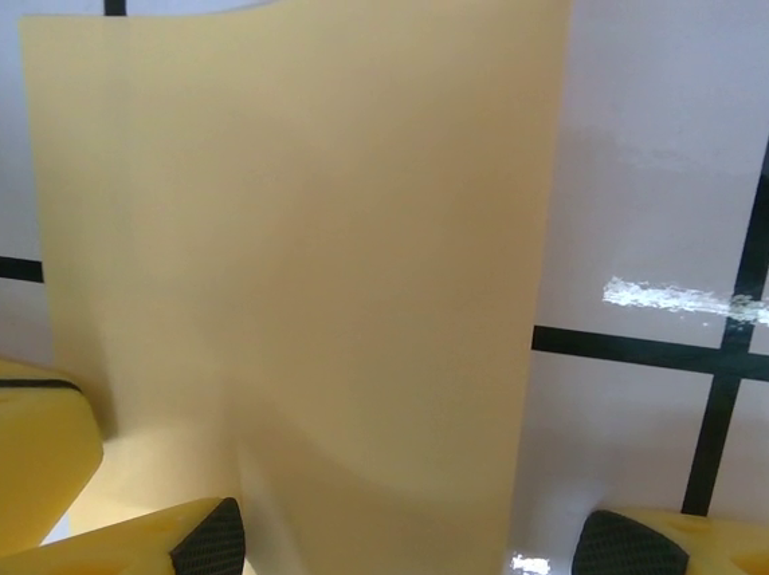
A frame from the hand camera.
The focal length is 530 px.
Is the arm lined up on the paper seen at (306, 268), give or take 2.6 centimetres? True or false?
False.

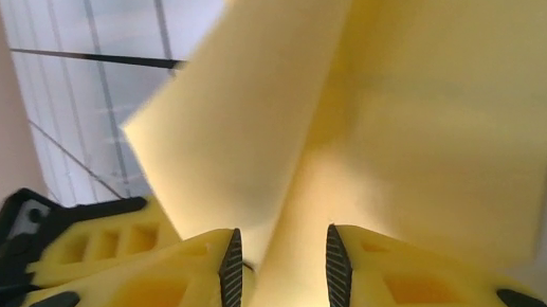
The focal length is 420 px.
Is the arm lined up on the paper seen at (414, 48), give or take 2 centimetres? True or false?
False.

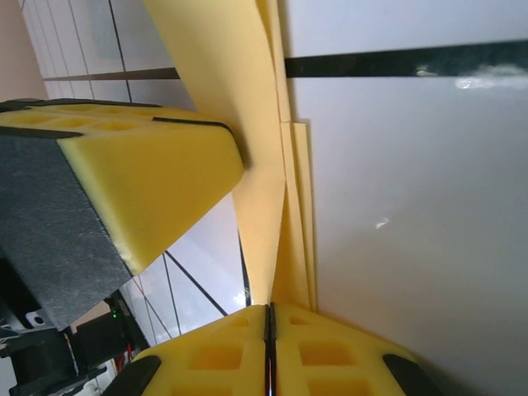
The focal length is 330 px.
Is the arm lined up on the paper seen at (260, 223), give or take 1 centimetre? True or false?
False.

